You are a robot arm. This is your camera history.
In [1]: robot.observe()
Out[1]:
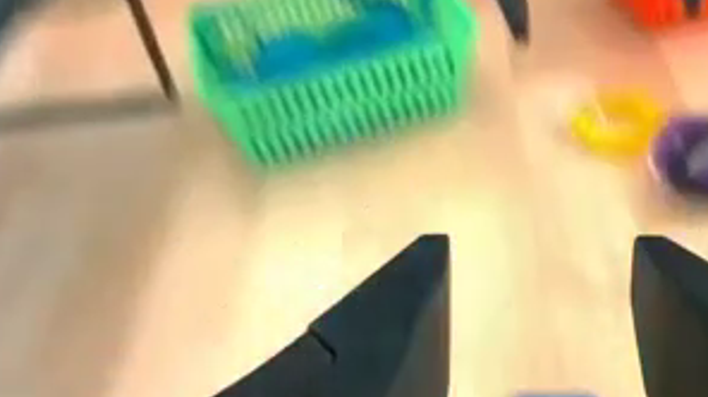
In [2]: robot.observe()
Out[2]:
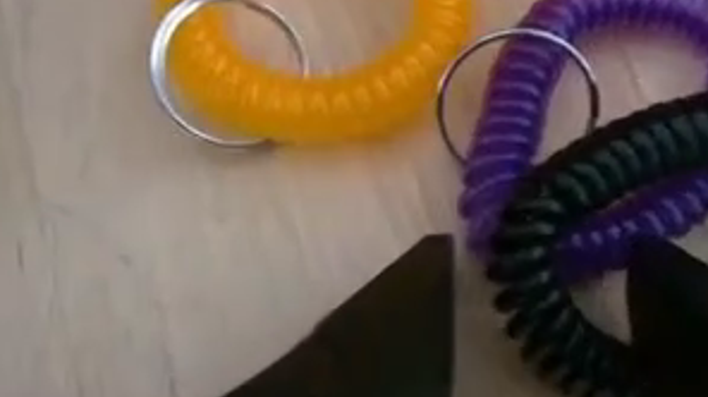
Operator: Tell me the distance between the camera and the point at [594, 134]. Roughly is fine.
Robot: about 114 mm
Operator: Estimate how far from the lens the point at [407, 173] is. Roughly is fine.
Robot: about 137 mm
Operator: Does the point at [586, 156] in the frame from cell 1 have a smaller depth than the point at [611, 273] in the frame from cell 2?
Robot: no
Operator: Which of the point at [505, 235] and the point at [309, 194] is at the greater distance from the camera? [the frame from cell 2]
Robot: the point at [309, 194]
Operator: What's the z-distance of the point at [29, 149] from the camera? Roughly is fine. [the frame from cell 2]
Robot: about 146 mm
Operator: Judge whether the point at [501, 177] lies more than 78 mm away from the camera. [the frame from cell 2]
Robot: yes
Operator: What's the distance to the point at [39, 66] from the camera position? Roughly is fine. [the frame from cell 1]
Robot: about 607 mm
